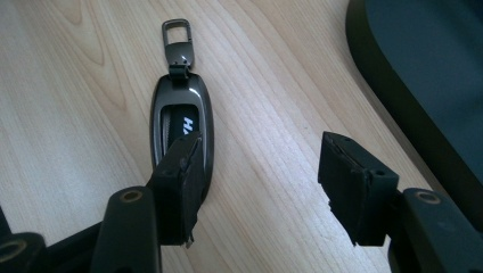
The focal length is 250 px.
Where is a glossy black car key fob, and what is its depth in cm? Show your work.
Pixel: (181, 114)
Endpoints: (152, 109), (211, 109)
Size in pixels = 211 - 152 = 59 px
True size: about 3.8 cm
Distance = focal length * true size / size in pixels = 250 * 3.8 / 59 = 16.1 cm
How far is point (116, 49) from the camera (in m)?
0.186
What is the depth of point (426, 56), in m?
0.195
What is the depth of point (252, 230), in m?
0.166
